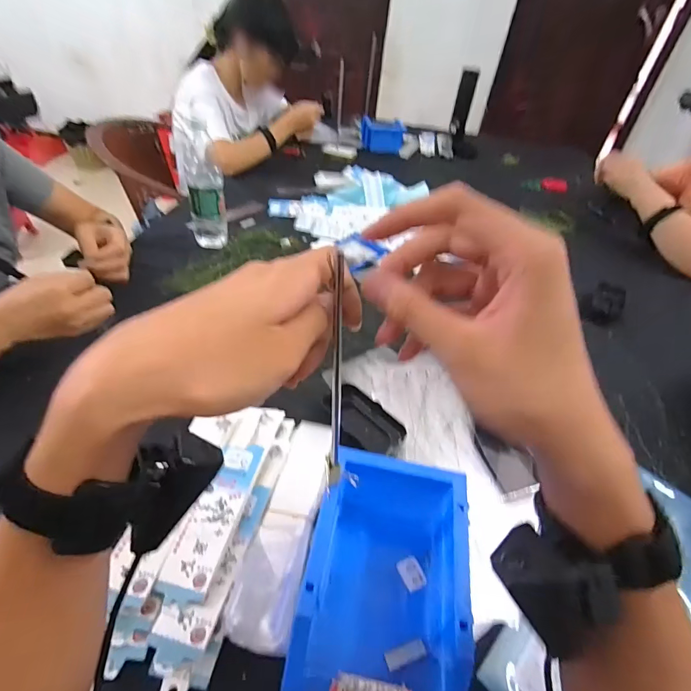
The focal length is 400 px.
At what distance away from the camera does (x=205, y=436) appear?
0.44 metres

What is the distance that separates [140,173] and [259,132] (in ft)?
1.82

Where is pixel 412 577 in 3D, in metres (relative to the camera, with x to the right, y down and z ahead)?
(0.062, 0.217, 0.368)

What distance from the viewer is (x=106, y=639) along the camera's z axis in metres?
0.24

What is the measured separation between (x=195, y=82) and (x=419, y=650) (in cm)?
149.5

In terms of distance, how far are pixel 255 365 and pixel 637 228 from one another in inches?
49.91

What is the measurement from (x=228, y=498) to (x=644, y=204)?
118.4 centimetres

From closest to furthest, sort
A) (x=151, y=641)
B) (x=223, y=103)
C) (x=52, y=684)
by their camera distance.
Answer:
(x=52, y=684) < (x=151, y=641) < (x=223, y=103)

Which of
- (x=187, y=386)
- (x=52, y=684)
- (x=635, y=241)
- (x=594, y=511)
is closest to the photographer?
(x=187, y=386)

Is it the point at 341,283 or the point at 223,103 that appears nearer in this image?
the point at 341,283

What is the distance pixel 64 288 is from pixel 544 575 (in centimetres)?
54.3

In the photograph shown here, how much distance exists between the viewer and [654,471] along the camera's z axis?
0.51 metres

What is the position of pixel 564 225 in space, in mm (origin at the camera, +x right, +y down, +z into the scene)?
(563, -306, 1057)

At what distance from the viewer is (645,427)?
1.872 feet

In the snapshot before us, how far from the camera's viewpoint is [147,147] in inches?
60.68

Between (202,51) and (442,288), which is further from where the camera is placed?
(202,51)

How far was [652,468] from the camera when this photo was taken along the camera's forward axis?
0.52 m

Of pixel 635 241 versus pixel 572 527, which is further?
pixel 635 241

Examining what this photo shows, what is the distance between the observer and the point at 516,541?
18.9 centimetres

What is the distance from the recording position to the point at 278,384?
18.6 cm

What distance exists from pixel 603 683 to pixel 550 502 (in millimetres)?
95

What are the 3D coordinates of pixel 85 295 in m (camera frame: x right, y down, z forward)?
(-0.325, -0.061, 0.496)

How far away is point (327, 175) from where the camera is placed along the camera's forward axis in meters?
1.15
